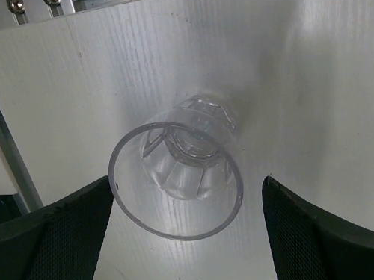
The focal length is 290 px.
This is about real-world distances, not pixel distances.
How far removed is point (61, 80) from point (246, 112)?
0.129 metres

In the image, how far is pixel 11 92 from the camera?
221 millimetres

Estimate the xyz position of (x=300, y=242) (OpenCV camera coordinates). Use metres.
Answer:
(0.035, 0.032, 0.088)

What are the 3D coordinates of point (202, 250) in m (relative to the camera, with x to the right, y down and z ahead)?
(0.013, 0.092, 0.241)

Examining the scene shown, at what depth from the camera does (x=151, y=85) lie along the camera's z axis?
0.195 m

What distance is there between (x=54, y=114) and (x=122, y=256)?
0.452 feet

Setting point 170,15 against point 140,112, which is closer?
point 170,15

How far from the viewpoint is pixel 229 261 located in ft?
0.786

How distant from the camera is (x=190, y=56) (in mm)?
182

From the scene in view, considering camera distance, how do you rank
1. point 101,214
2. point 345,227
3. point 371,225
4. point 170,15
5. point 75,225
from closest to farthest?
1. point 345,227
2. point 75,225
3. point 101,214
4. point 170,15
5. point 371,225

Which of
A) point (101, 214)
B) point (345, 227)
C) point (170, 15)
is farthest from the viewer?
point (170, 15)

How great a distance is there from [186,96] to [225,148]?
4.3cm

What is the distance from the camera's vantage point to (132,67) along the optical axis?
0.193 metres

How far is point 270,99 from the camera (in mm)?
181

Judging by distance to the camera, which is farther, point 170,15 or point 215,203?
point 215,203

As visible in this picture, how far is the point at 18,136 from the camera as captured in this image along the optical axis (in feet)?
0.772

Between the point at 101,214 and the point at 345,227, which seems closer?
the point at 345,227

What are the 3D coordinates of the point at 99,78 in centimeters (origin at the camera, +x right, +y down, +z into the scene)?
(-5.9, -4.1, 20.1)

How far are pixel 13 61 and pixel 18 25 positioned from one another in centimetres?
2.6

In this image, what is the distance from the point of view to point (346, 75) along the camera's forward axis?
16.6 cm

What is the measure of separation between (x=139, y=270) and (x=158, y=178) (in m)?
0.104

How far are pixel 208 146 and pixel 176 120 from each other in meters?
0.028

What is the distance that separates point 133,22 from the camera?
0.597 ft
